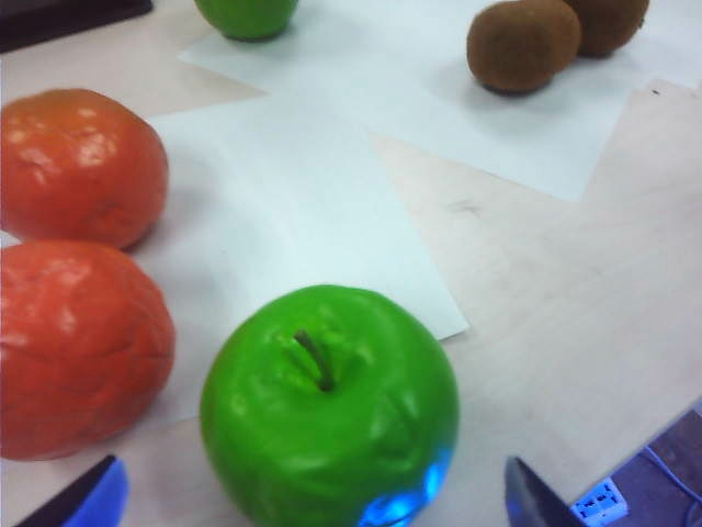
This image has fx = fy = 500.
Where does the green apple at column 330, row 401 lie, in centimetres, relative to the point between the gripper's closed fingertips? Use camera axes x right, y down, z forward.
(0.1, 0.0, 4.2)
